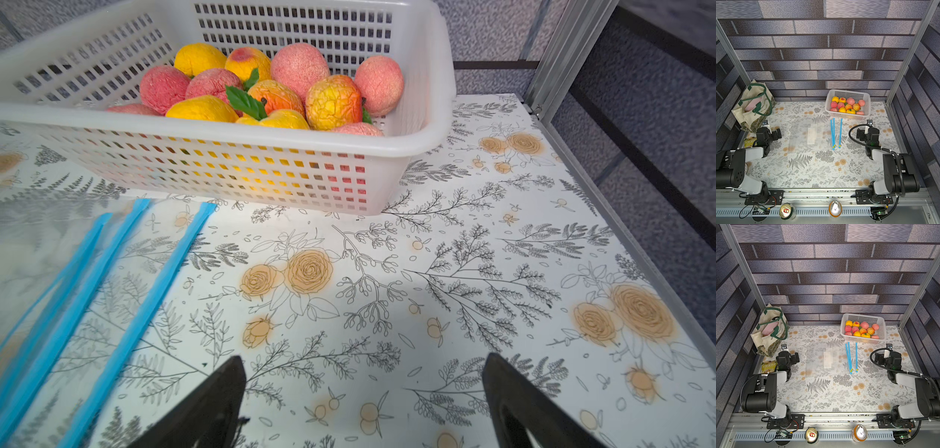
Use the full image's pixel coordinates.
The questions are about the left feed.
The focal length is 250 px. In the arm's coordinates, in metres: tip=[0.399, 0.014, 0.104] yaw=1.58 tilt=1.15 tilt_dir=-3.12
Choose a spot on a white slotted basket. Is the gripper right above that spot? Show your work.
White slotted basket: pixel (232, 166)
Where the gripper would land: (364, 400)
Offset right in the image ~ -0.103 m
Offset up in the image ~ 0.134 m
Image right, in the arm's axes = (cos(yaw), sin(yaw)) = (cos(1.58), sin(1.58)) = (-0.009, 1.000)
Image up, in the arm's axes = (-sin(yaw), cos(yaw)) = (-1.000, -0.009)
Move = offset right * image right + offset up * image up = -0.103 * (-0.009, 1.000) + 0.134 * (-1.000, -0.009) = (-0.133, -0.104) m
Target = tip + move = (0.399, 0.014) + (-0.133, -0.104) = (0.266, -0.090) m
Distance to move = sqrt((-0.133)**2 + (-0.104)**2) = 0.169 m
Lined up (within 0.02 m)? 0.169 >= 0.02, so no
